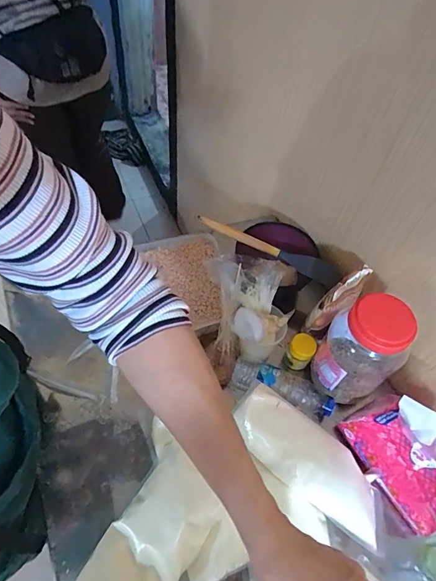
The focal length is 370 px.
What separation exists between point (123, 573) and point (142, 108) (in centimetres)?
225.3

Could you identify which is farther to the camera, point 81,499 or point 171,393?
point 81,499

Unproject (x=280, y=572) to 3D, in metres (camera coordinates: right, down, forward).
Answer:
(0.043, 0.195, 0.252)

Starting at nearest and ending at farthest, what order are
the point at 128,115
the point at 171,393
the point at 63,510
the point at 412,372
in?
the point at 171,393
the point at 63,510
the point at 412,372
the point at 128,115

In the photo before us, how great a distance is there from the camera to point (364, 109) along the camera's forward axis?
0.665 metres

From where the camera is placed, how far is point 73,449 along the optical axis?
573mm

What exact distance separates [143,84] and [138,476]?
2.164 m

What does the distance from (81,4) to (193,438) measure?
1179 millimetres

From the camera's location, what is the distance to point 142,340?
0.301 m

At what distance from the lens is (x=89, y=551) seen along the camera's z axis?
0.503m

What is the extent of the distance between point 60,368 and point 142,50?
202.8 cm

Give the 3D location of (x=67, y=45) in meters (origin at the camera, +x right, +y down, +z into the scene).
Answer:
(-0.380, -0.617, 0.979)

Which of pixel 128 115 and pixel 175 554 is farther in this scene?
pixel 128 115

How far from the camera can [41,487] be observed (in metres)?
0.537

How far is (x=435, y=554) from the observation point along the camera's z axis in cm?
52.9

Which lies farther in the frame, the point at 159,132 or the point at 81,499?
the point at 159,132

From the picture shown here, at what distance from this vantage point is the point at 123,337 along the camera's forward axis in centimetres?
30.5

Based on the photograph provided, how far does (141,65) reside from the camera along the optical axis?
6.958 feet

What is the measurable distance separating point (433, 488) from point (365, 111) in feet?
2.006

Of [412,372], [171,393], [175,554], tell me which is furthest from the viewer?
[412,372]

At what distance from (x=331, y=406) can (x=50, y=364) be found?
0.476m

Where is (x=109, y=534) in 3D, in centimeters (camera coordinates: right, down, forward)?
(-14.0, 31.7, 47.8)

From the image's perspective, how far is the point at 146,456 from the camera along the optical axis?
22.68 inches
